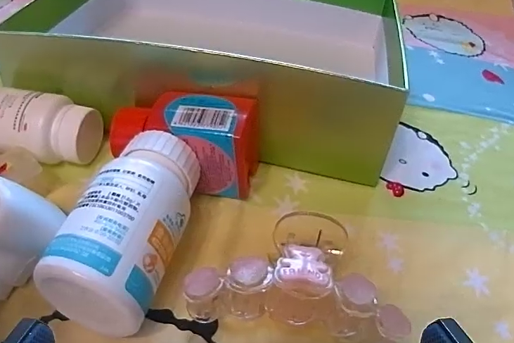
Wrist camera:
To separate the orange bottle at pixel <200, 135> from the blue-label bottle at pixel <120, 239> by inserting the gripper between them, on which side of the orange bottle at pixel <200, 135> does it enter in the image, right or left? Left
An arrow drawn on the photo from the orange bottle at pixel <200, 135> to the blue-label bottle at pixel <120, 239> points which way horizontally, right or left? Left
